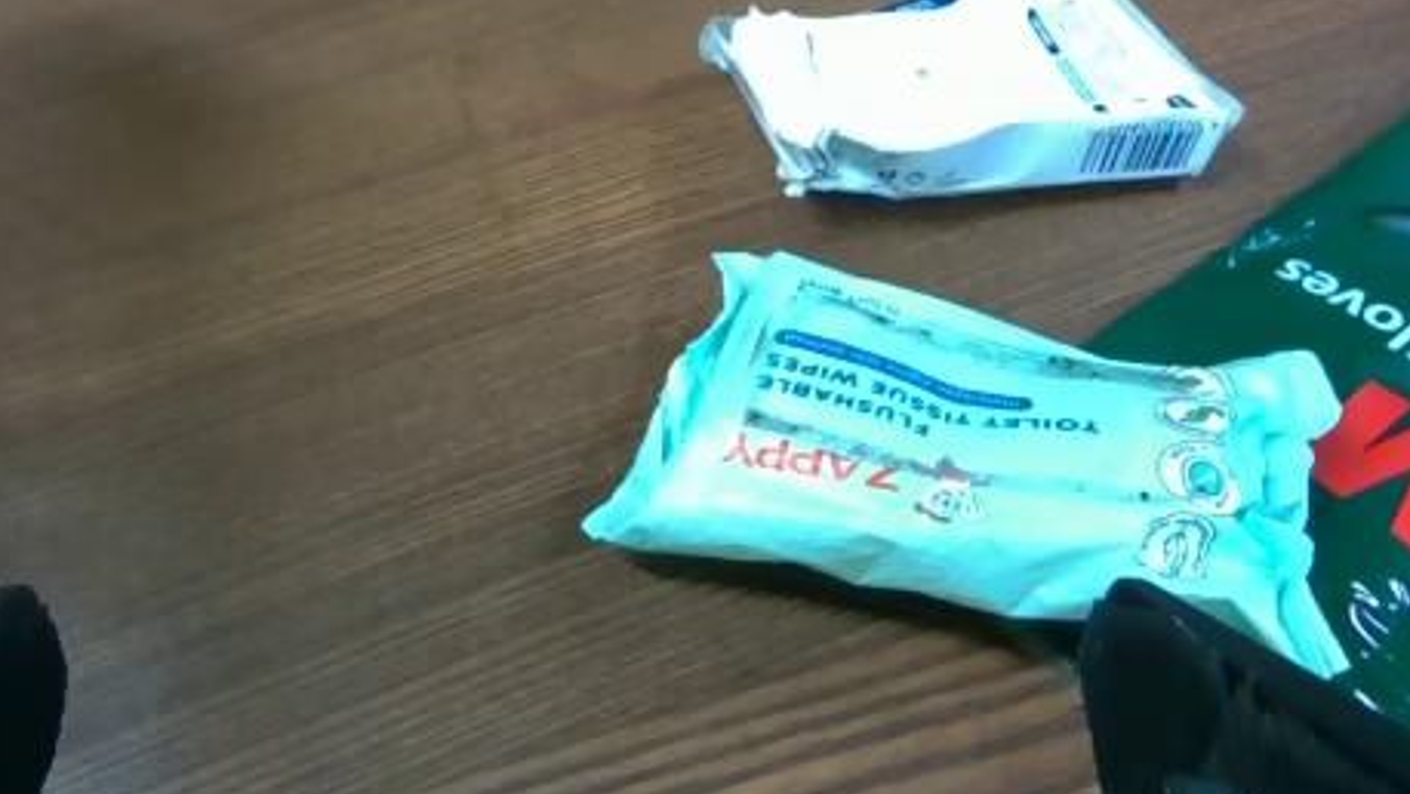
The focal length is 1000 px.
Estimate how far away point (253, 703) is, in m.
0.199
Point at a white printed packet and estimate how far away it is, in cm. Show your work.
Location: (1011, 81)
Endpoints: (747, 95), (1186, 59)
Size in pixels = √((1186 − 747)² + (95 − 59)²) = 440 px
Real size ≈ 11.8 cm
Depth = focal length × real size / size in pixels = 1000 × 11.8 / 440 = 26.8 cm
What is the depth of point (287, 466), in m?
0.234
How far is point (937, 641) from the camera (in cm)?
19.2
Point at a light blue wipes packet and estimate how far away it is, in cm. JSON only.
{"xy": [894, 447], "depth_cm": 18.1}
